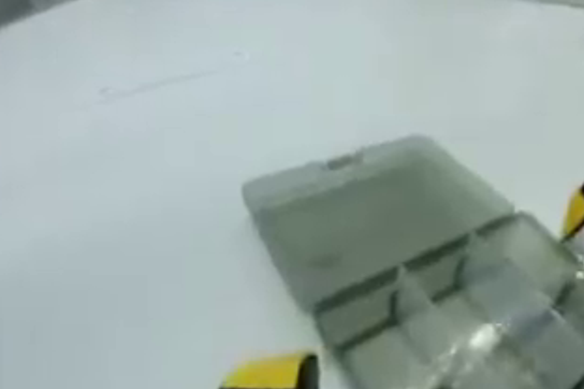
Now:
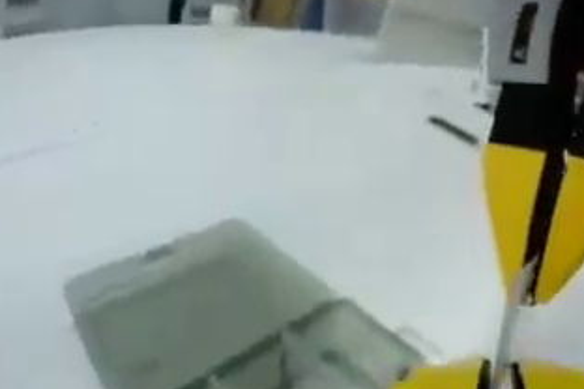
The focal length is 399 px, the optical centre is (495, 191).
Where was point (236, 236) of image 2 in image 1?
[421, 149]
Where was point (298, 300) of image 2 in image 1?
[482, 209]
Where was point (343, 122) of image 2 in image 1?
[510, 57]
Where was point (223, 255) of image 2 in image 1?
[406, 167]
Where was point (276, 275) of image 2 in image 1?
[458, 187]
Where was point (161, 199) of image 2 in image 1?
[339, 115]
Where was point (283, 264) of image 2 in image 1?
[466, 178]
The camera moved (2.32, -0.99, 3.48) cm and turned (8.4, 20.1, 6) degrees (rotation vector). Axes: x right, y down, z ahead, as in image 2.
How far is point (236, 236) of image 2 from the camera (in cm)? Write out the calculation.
Match in image 1: (421, 149)
Lens distortion: too large to triangulate
Depth by eye ≈ 26.1 cm
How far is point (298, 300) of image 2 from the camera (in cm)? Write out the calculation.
Match in image 1: (482, 209)
Lens distortion: too large to triangulate
Depth by eye ≈ 24.1 cm
